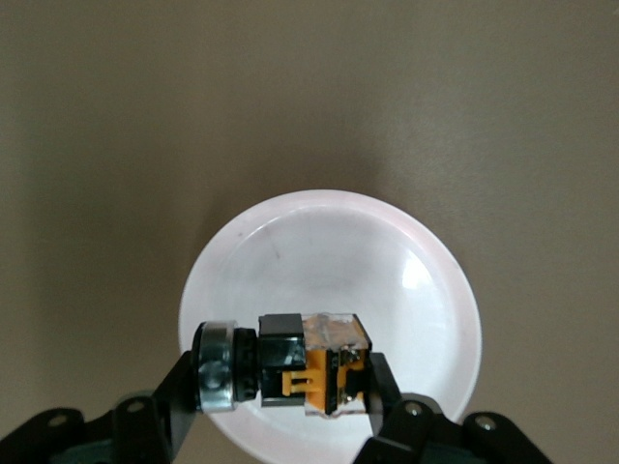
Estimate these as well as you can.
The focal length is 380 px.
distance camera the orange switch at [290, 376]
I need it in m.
0.135m.
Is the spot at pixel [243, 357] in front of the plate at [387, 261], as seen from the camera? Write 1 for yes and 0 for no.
1
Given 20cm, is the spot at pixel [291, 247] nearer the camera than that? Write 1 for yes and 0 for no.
0
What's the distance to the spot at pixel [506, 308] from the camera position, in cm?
23.1cm.
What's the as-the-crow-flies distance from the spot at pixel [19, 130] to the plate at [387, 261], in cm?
26.8cm.
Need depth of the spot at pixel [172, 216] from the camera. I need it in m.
0.252m.
